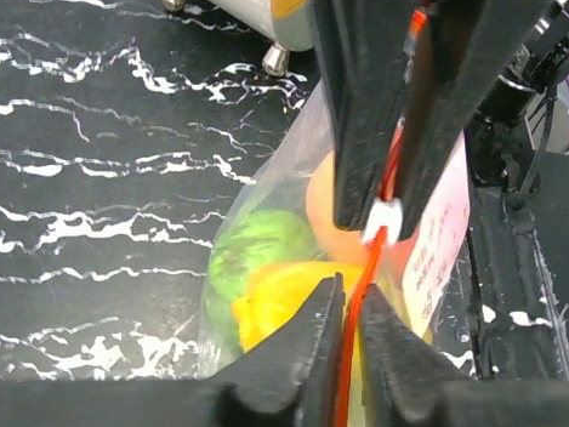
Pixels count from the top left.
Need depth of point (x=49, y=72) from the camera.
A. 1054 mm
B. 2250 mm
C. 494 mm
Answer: C. 494 mm
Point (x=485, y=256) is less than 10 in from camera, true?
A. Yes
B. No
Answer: B. No
